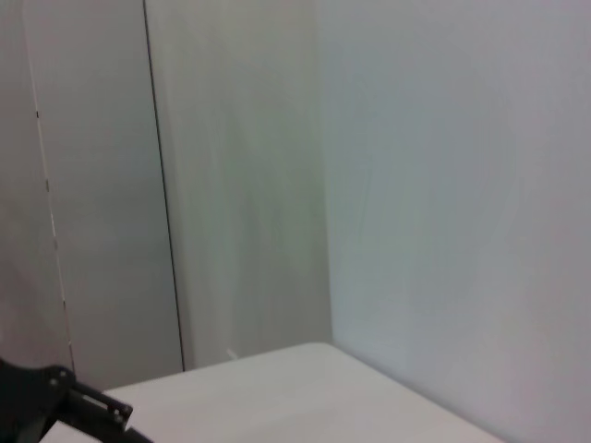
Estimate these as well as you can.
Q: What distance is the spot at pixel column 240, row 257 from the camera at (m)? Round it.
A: Estimated at 0.98 m.
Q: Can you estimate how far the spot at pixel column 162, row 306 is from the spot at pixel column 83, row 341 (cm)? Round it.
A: That's roughly 19 cm.
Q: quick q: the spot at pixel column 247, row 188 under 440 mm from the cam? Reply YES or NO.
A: NO
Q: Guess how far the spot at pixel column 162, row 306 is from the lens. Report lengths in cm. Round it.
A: Depth: 136 cm.
